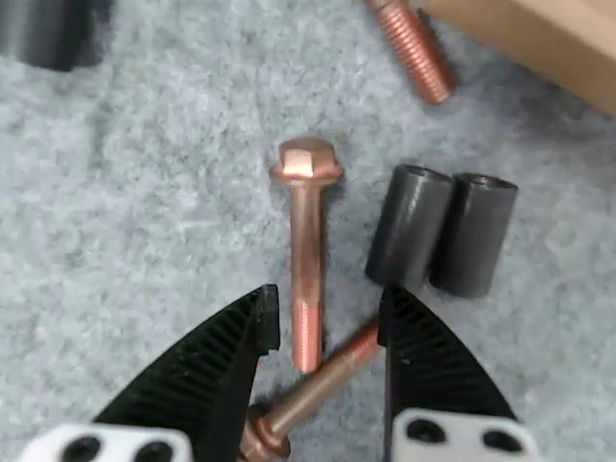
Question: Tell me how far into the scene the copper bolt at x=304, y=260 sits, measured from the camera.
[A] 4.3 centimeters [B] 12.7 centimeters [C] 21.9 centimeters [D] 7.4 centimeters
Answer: [B]

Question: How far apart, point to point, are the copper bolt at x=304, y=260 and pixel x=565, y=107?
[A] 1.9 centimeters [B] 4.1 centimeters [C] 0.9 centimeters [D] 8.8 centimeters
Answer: [D]

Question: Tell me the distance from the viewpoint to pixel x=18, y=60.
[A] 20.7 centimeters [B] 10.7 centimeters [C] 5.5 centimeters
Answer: [B]

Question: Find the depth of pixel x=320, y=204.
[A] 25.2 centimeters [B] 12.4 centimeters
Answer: [B]

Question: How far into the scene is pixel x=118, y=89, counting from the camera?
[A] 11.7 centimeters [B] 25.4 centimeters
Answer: [A]

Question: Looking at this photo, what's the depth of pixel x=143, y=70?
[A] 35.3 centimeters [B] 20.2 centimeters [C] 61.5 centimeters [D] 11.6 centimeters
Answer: [D]

